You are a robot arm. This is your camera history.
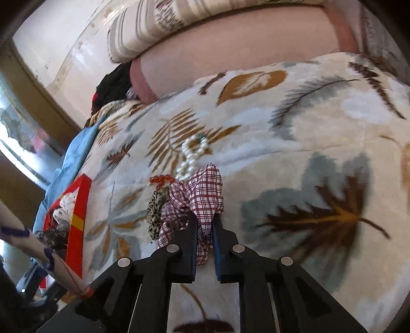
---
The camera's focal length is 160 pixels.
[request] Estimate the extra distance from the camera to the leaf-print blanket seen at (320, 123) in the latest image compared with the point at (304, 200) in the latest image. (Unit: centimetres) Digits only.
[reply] 2.8
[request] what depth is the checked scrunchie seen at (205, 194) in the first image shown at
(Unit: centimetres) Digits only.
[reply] 12.0
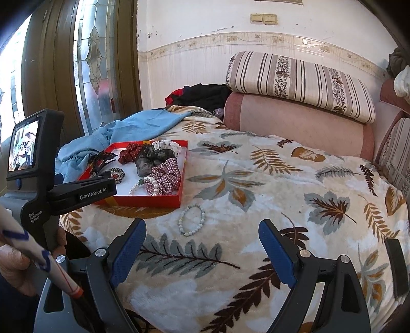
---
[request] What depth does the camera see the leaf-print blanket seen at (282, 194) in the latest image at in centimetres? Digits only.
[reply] 31.4
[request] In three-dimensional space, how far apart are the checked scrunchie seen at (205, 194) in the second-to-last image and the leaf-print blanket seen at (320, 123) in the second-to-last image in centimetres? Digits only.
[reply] 16.3
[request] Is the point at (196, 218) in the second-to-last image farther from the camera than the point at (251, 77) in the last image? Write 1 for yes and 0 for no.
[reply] 0
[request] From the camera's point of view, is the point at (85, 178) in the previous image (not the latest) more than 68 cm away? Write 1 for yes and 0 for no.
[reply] 0
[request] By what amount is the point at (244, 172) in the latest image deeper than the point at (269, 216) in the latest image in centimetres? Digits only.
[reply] 12.0
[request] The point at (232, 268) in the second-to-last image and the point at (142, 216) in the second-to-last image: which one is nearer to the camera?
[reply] point at (232, 268) in the second-to-last image
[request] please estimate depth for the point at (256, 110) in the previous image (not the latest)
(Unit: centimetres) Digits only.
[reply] 20.2
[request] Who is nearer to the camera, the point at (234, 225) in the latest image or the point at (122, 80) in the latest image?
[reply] point at (234, 225) in the latest image
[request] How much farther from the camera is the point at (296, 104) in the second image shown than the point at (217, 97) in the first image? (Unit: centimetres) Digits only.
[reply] 28.2
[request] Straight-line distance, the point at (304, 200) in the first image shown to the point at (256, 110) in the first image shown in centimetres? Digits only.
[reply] 14.7
